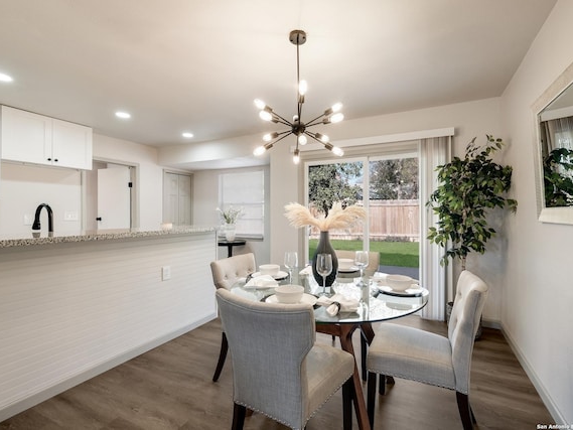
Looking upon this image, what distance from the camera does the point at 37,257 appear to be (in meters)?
2.04

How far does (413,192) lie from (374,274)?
1668 mm

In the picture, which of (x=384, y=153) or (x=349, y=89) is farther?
(x=384, y=153)

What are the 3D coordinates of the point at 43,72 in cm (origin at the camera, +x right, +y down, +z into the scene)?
(-209, -124, 265)

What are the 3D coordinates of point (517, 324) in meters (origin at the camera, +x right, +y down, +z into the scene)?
(2.03, 0.96, 2.47)

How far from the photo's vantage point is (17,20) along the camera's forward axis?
1.96 m

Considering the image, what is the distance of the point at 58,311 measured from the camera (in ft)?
7.08

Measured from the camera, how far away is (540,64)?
1929 millimetres

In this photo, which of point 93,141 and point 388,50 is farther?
point 93,141

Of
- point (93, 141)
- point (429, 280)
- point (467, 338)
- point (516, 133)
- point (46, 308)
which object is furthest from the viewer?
point (93, 141)

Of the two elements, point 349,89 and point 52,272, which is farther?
point 349,89

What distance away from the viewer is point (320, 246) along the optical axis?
204cm

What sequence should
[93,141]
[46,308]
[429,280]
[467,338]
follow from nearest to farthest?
[467,338], [46,308], [429,280], [93,141]

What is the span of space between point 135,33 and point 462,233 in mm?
3222

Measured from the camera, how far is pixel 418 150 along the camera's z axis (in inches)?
131

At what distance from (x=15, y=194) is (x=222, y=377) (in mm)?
3644

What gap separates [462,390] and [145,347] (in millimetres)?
2535

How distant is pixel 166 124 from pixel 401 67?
307cm

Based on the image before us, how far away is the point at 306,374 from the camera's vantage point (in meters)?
1.31

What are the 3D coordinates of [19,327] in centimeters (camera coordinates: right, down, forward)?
(-170, 72, 197)

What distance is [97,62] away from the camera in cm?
249

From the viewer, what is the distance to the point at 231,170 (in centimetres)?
575

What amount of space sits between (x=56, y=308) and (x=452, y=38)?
338 centimetres
